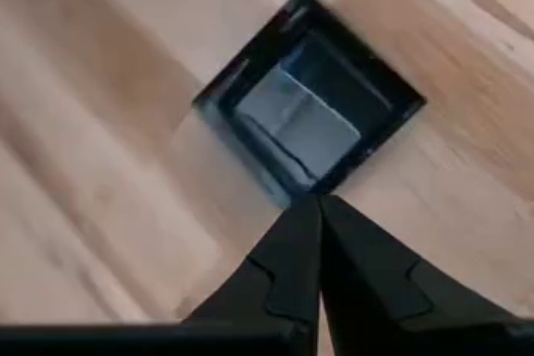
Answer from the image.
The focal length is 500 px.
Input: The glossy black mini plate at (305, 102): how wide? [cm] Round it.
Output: roughly 6cm
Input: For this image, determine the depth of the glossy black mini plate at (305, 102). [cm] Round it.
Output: roughly 19cm
